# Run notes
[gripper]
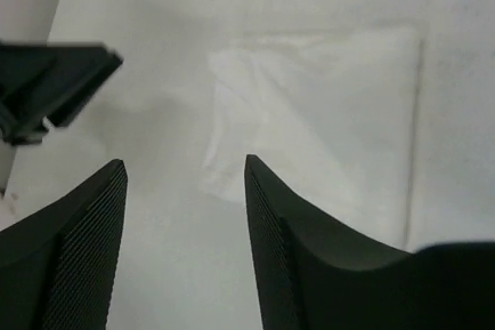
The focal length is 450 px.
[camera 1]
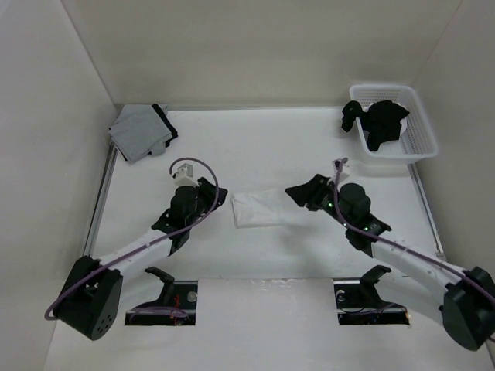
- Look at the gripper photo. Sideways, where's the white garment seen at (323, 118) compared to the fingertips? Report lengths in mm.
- right: 88 mm
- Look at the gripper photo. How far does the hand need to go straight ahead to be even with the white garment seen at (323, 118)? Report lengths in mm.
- 105 mm
